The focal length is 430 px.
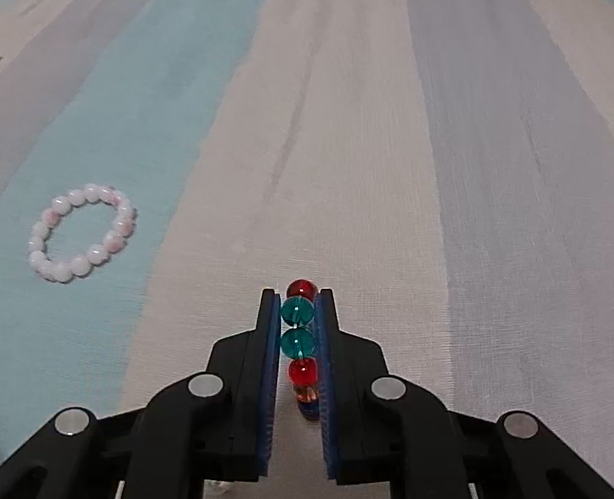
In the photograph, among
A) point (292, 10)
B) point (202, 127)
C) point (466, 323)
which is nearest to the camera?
point (466, 323)

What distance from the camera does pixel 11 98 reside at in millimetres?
329

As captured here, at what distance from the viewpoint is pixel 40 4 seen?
1.523 ft

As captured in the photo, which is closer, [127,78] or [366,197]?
[366,197]

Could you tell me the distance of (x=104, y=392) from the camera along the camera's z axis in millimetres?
182

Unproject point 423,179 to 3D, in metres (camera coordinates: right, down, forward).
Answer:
(0.068, -0.040, 0.242)

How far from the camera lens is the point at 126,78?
1.066 feet

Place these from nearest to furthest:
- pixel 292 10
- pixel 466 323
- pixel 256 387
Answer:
pixel 256 387, pixel 466 323, pixel 292 10

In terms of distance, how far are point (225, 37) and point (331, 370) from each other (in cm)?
34.9

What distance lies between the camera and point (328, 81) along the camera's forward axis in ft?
0.991

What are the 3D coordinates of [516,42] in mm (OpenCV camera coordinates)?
(196, -185, 328)

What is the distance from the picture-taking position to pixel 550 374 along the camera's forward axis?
0.575ft

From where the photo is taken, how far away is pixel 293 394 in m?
0.180

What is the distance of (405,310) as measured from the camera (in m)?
0.200

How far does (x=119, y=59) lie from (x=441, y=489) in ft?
1.341

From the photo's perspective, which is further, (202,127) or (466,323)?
(202,127)

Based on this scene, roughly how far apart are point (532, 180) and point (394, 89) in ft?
0.395

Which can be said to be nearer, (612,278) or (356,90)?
(612,278)

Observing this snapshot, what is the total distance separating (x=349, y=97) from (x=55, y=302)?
0.771ft

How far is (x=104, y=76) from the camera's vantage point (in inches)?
13.05

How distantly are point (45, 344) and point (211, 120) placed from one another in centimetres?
18.4

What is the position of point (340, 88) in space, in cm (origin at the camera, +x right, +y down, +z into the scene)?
(2.5, -11.7, 29.6)

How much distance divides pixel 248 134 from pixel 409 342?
0.550 feet
